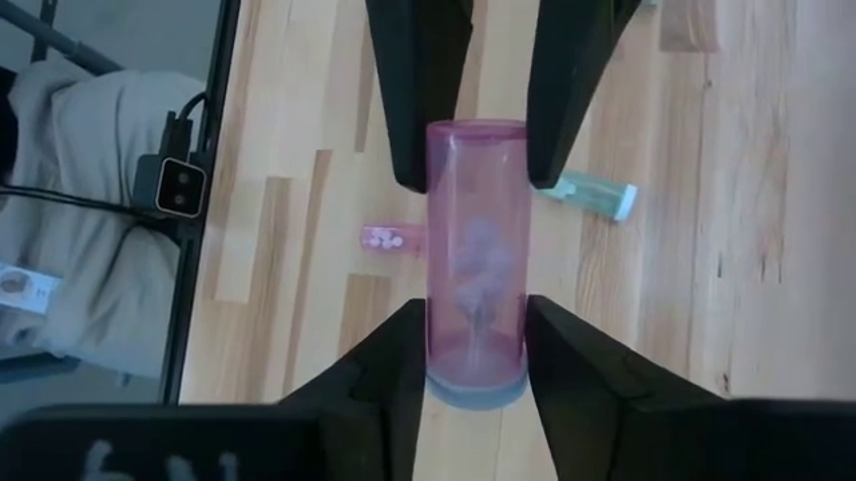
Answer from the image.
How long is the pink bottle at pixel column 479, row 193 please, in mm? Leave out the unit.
61
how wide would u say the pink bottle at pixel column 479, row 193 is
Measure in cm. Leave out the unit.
2.1
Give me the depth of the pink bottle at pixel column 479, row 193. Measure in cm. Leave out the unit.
8.7
